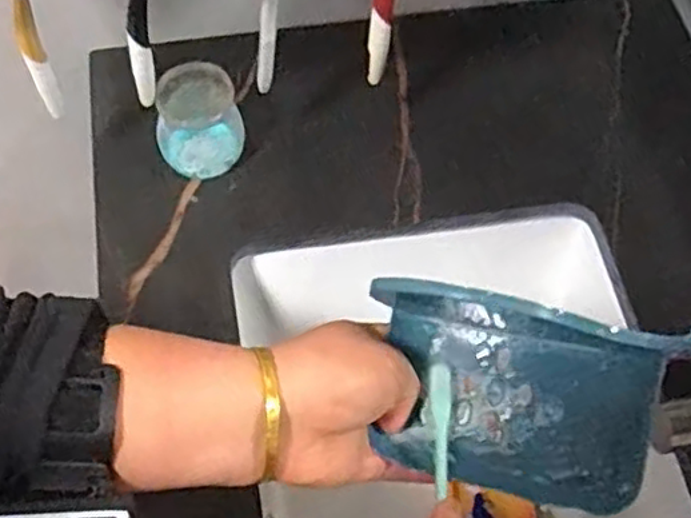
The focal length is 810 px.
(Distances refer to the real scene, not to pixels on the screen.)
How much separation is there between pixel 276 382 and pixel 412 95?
1.172 ft

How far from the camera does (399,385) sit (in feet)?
1.24

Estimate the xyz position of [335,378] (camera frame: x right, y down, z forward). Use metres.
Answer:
(-0.005, 0.052, 0.352)

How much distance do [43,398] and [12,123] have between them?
0.48 m

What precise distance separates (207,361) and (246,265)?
0.26m

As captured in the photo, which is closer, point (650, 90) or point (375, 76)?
point (375, 76)

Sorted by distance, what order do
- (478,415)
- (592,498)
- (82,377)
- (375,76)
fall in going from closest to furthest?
(82,377), (592,498), (478,415), (375,76)

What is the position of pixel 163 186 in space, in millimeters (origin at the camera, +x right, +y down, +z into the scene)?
(-143, -57, 625)

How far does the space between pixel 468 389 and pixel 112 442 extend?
17.6cm

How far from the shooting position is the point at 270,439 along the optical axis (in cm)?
34.5

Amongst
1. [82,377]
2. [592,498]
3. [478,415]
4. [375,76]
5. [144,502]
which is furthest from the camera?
[375,76]

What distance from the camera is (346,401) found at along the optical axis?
0.35m

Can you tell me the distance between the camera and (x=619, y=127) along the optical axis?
65.9 cm

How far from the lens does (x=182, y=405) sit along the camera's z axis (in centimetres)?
33.1

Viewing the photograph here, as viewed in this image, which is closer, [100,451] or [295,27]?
[100,451]

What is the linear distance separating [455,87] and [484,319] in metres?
0.30

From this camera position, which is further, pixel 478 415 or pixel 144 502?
pixel 144 502

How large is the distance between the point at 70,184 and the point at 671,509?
0.61m

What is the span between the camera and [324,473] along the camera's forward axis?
14.30 inches

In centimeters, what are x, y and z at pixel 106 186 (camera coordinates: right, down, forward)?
(-18.5, -5.6, 61.1)

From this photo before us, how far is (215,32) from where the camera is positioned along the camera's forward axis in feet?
2.10

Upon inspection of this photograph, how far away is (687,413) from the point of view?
1.357 feet

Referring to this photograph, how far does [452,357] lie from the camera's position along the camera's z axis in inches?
16.12
